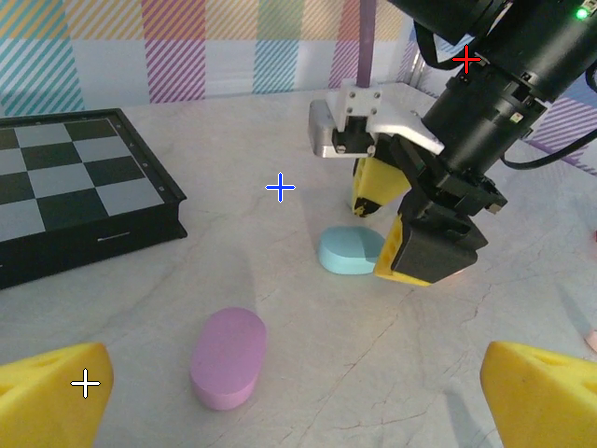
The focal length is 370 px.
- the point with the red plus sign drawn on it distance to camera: 23.2 centimetres
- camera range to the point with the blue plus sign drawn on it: 40.2 centimetres
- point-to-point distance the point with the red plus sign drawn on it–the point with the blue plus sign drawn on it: 22.1 centimetres
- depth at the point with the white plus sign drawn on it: 8.2 centimetres
